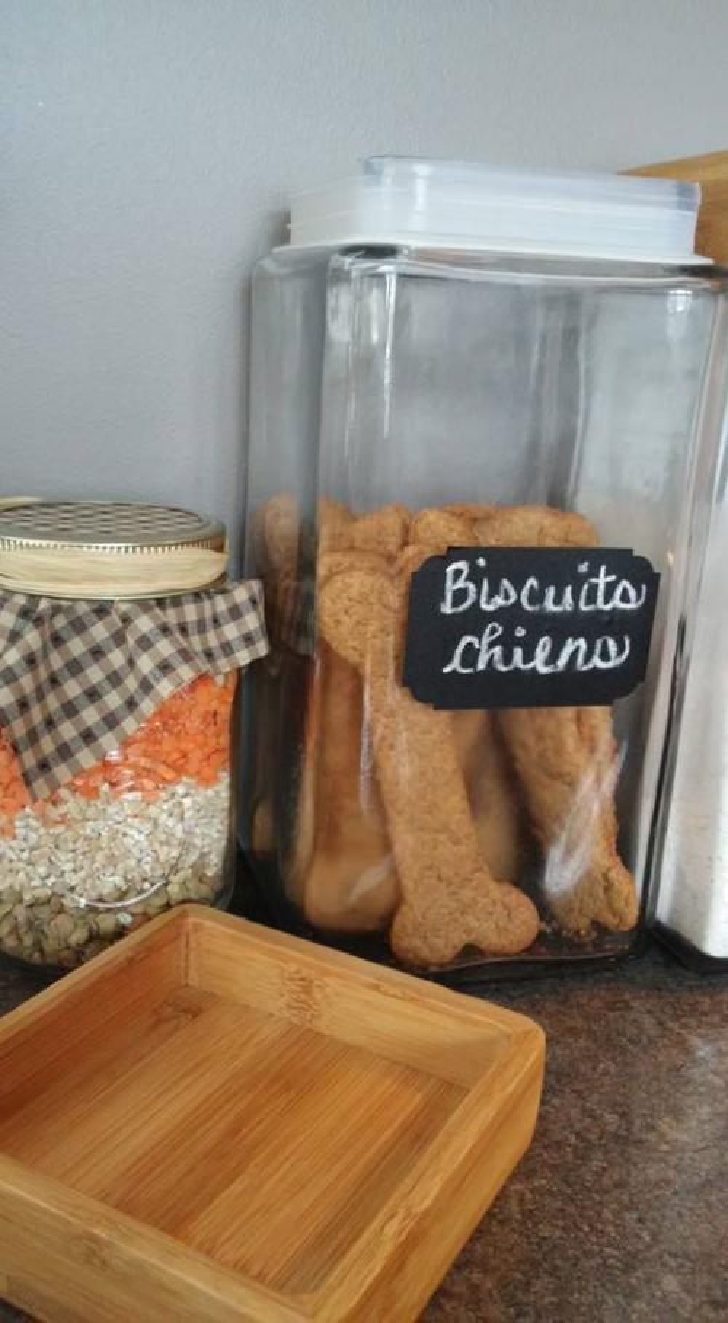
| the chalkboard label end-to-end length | 7.8cm |
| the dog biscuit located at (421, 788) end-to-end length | 12.6cm |
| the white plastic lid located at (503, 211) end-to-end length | 12.1cm |
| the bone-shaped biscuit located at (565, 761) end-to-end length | 14.2cm |
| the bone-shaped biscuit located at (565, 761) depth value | 58.2cm |
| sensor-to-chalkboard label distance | 55.5cm |
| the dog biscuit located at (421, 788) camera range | 56.2cm |
